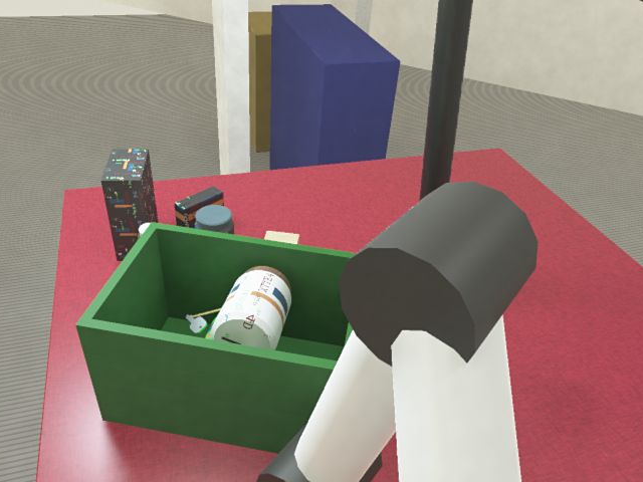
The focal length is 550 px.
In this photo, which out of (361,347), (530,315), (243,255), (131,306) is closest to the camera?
(361,347)

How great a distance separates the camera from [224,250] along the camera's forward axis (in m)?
0.739

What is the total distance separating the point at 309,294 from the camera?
761mm

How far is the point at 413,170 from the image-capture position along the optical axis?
4.155ft

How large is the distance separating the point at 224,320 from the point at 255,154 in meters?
2.265

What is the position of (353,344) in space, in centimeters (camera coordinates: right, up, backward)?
(2.2, -7.2, -37.9)

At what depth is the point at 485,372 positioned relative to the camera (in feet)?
0.949

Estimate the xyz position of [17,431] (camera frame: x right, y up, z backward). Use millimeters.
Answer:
(-821, -514, -1472)

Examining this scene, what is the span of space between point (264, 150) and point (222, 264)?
2.143 m

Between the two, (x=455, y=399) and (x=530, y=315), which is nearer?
(x=455, y=399)

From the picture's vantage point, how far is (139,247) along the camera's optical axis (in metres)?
0.700

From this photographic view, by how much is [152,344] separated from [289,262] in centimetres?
21.9

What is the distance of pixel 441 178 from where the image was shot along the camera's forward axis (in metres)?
0.824

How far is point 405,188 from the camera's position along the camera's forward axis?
1.198 metres

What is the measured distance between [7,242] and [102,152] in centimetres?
77.5

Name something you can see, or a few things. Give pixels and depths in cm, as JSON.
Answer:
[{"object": "jar", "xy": [254, 309], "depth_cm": 63.6}, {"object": "box", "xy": [129, 197], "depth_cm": 86.5}]

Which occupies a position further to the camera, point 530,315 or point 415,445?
point 530,315

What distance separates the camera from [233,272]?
0.760m
